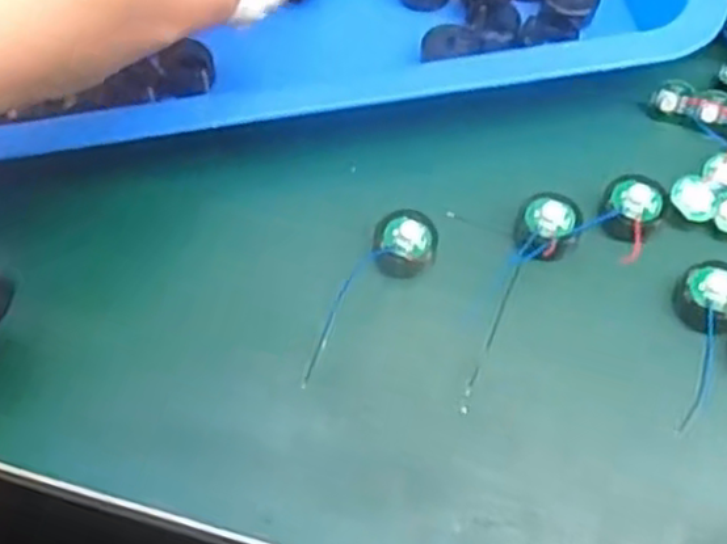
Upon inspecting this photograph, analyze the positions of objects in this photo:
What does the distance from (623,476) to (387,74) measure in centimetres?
15.8

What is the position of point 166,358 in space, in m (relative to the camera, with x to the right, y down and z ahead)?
(-0.074, 0.032, 0.327)

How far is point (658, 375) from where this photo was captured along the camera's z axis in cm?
29.4

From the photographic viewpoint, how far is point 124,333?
31.8 centimetres

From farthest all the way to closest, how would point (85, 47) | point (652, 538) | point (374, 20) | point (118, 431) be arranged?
point (374, 20) → point (118, 431) → point (652, 538) → point (85, 47)

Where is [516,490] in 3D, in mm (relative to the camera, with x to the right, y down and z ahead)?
(44, 64, 276)

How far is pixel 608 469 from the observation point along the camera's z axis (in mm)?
279

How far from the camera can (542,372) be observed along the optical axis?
295 millimetres

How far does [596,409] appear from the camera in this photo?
289 millimetres

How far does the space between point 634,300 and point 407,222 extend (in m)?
0.079

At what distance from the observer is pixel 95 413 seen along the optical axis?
31.3cm

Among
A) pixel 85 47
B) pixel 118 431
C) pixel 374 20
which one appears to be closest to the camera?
pixel 85 47

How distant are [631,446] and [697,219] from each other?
8.2 centimetres

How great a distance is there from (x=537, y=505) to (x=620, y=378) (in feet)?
0.166

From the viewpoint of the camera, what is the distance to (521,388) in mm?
291

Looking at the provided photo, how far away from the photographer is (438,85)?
323 millimetres

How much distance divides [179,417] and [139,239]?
0.068 meters

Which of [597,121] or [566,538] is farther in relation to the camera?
[597,121]

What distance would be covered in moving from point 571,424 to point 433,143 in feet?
0.391

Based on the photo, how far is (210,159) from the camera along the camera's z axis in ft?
1.069

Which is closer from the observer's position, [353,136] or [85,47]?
[85,47]

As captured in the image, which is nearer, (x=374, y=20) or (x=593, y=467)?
(x=593, y=467)

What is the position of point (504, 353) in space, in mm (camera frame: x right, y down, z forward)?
(45, 26, 297)
